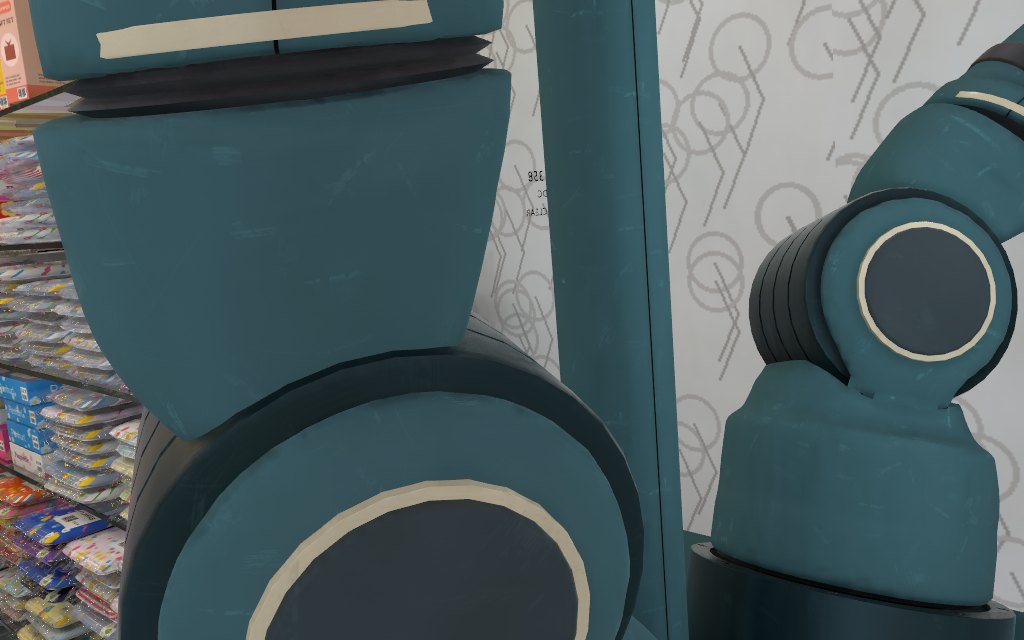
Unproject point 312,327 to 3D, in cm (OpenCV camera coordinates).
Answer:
(-3.7, 0.1, 15.7)

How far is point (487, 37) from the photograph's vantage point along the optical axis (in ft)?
4.356

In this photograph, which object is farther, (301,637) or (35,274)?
(35,274)

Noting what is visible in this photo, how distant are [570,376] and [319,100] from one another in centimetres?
23.9

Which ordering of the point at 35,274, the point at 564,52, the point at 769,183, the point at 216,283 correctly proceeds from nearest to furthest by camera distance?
the point at 216,283, the point at 564,52, the point at 769,183, the point at 35,274

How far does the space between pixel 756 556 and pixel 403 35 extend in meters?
0.353

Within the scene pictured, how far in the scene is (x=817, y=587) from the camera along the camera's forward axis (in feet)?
1.332

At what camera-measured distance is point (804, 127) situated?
39.71 inches

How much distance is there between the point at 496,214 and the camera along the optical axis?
137.7 cm

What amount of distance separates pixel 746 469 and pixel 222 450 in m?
0.341

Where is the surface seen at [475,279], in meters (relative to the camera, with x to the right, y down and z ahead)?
(-0.007, -0.008, 0.170)

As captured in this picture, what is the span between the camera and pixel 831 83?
979 millimetres

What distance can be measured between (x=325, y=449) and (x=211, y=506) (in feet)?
0.077

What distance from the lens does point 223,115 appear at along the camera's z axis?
5.54 inches

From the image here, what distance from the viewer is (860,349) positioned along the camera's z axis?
419mm

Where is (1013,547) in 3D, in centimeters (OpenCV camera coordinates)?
(55.7, 25.3, 92.7)

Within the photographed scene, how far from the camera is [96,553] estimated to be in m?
1.621

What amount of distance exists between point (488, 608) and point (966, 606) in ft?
1.128

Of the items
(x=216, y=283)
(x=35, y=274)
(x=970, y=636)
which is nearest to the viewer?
(x=216, y=283)

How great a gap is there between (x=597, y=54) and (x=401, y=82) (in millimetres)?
202

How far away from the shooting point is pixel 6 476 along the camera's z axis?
2.183m

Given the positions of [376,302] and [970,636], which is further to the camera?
[970,636]
